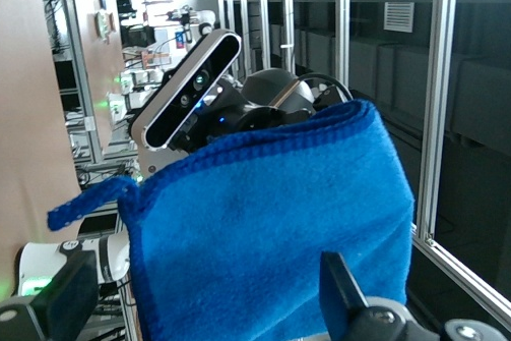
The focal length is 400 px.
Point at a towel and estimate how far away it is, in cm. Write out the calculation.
Pixel: (272, 225)
Opposite edges: (132, 286), (408, 185)
Size in pixels = √((408 − 132)² + (286 − 185)²) = 294 px
True size ≈ 14.3 cm
Distance from the camera = focal length × true size / size in pixels = 400 × 14.3 / 294 = 19.5 cm
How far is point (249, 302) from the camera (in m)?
0.17
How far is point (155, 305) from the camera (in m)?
0.16
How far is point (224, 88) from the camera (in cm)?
32.9
